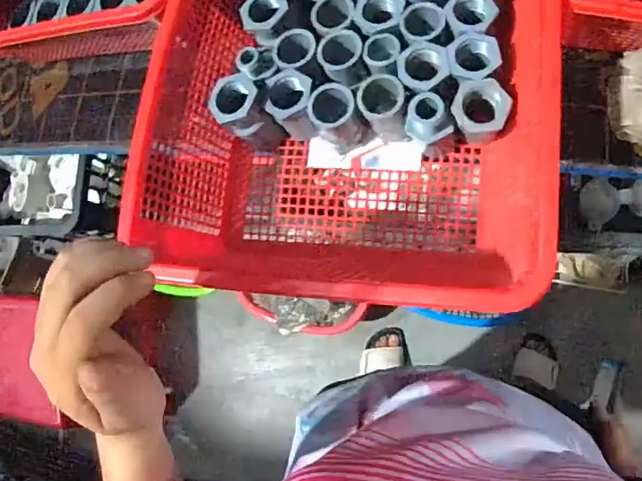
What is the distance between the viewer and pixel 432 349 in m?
1.240

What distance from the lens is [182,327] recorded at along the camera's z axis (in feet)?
4.353

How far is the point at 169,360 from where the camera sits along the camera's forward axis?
52.74 inches

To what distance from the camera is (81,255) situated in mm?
219

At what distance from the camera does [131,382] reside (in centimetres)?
21.9

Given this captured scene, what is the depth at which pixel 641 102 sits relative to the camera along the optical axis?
1.126 feet

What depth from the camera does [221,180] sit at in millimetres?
429

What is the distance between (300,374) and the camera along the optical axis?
4.270 ft

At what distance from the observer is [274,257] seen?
0.388 m
